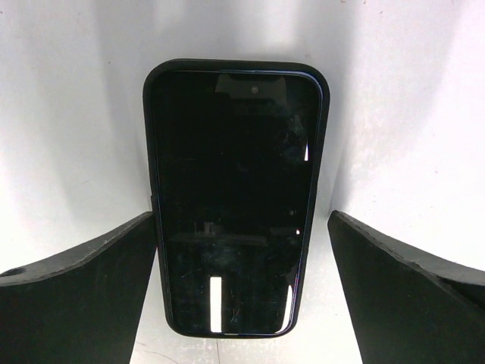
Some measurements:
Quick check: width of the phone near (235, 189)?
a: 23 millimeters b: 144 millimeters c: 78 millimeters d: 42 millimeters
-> c: 78 millimeters
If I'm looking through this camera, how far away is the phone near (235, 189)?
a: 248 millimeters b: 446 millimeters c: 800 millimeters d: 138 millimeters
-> d: 138 millimeters
